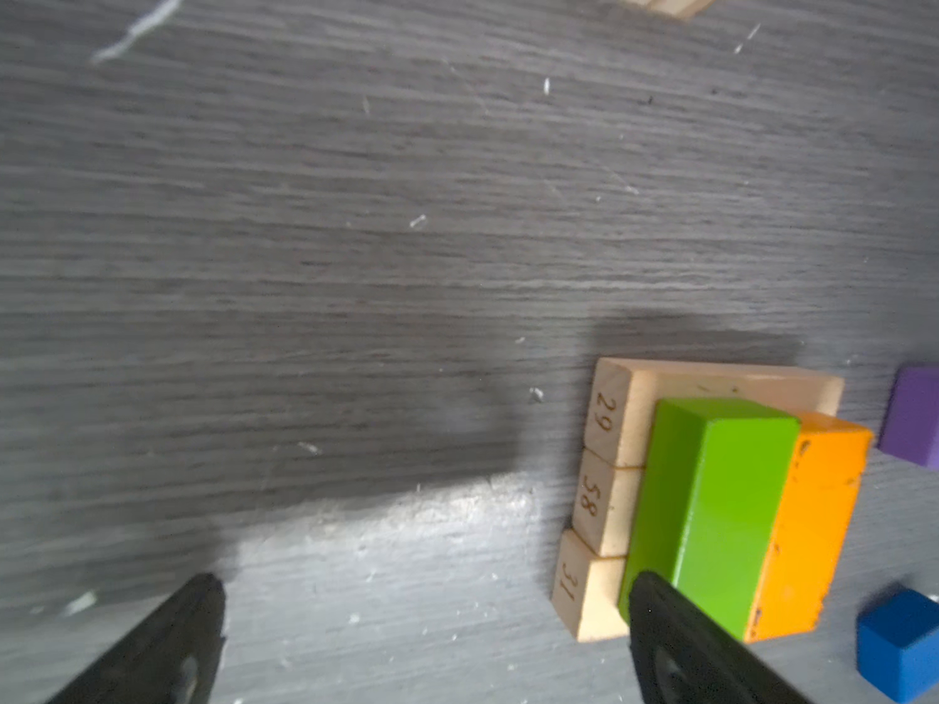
Q1. Moving the green brick @ (721, 447) away from the photo's centre by pulling: which side is the puller on, left or right?
A: right B: left
A1. A

Q2. Suppose the picture is shown in a mirror. Does the green brick @ (721, 447) then appear on the right?
A: yes B: no
A2. B

